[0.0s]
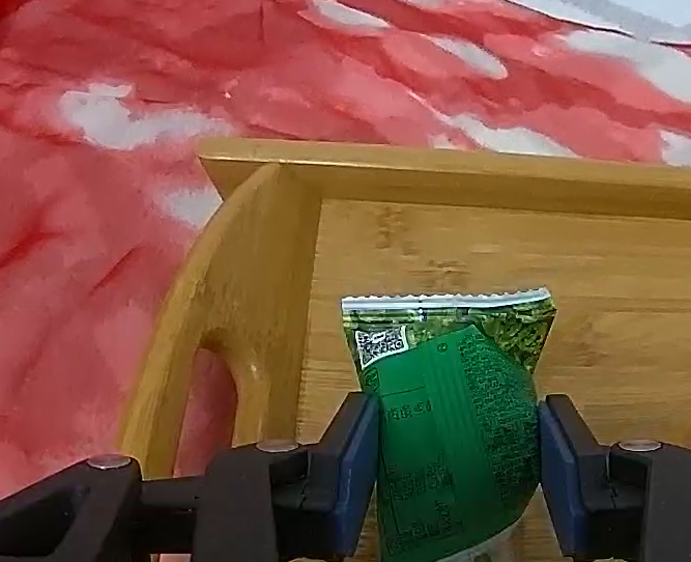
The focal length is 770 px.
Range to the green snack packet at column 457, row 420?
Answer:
I'd say 6 inches.
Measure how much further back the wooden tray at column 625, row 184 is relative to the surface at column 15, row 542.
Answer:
The gap is 7 inches.
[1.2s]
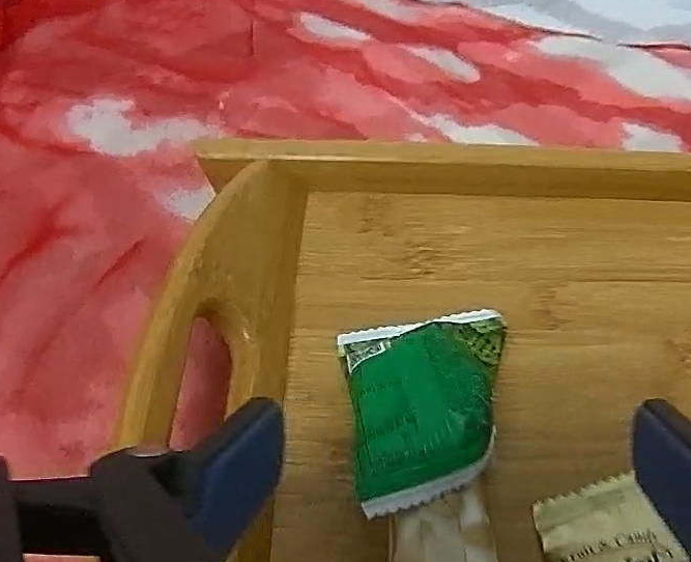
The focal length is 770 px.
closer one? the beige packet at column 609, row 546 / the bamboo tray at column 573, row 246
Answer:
The beige packet, it seems.
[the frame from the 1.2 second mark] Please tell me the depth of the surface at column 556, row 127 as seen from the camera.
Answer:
13 inches or so.
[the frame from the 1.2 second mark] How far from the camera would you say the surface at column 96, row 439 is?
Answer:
Somewhere near 9 inches.
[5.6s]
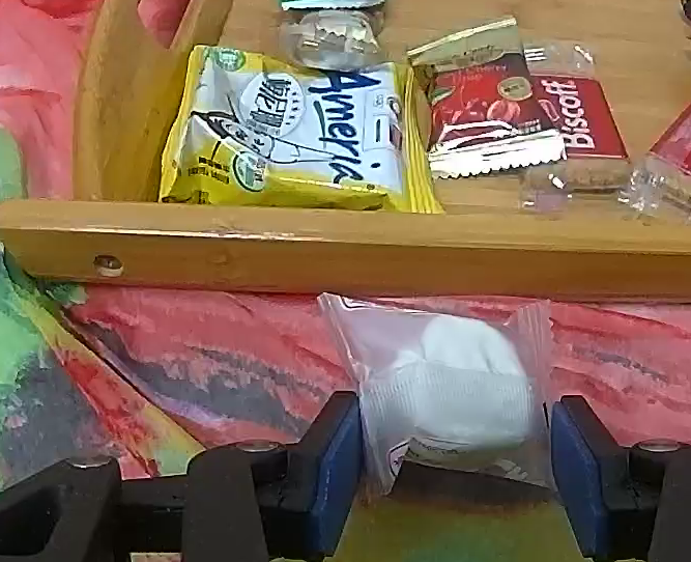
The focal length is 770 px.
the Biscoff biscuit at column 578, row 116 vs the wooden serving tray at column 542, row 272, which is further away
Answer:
The Biscoff biscuit.
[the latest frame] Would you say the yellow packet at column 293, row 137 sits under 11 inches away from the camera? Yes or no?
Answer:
Yes.
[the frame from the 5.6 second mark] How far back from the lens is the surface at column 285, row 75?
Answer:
About 9 inches from the camera.
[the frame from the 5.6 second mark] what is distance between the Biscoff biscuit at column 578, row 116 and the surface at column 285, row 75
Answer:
Close to 4 inches.
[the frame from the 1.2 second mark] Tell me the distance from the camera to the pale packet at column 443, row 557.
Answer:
About 7 inches.
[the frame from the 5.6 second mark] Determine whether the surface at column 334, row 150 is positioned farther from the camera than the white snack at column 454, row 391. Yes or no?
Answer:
Yes.
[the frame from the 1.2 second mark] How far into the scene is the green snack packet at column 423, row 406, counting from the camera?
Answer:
About 8 inches.
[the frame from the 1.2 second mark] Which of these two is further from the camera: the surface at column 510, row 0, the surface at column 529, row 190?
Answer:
It would be the surface at column 510, row 0.
